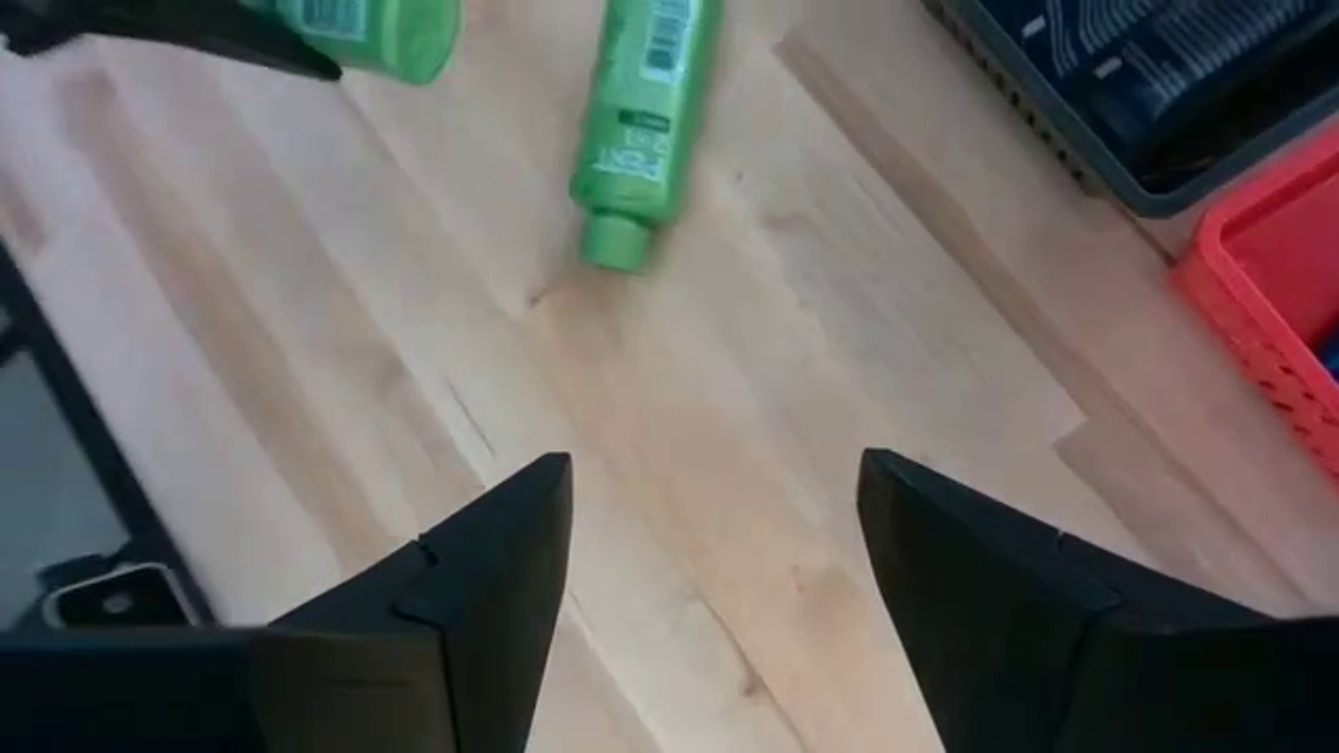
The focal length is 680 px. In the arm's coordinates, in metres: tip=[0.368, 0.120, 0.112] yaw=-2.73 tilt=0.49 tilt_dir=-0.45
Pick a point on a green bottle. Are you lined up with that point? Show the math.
Green bottle: pixel (662, 32)
Where the gripper would land: (819, 433)
Gap right in the picture ≈ -0.045 m
Gap up in the picture ≈ 0.124 m
Picture right, in the arm's axes = (cos(yaw), sin(yaw)) = (cos(-2.73), sin(-2.73)) = (-0.916, -0.400)
Picture up, in the arm's axes = (-sin(yaw), cos(yaw)) = (0.400, -0.916)
Move = gap right × picture right + gap up × picture up = -0.045 × (-0.916, -0.400) + 0.124 × (0.400, -0.916) = (0.091, -0.096) m
Goal = tip + move = (0.368, 0.120) + (0.091, -0.096) = (0.459, 0.024) m
Length of the move = √(0.091² + (-0.096)²) = 0.132 m
Lined up (within 0.02 m)? 0.132 ≥ 0.02, so no
